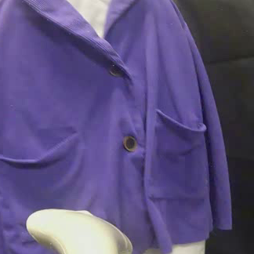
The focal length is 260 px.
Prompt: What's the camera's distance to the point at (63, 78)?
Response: 394 mm

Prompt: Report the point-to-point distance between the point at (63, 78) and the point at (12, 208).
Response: 243 mm

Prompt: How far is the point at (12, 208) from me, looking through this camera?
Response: 333 mm

